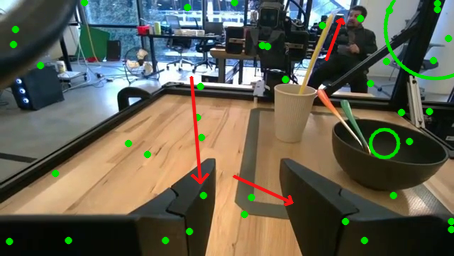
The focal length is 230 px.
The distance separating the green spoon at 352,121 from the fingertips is 0.361 m.
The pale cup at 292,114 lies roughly 0.367 m from the fingertips.
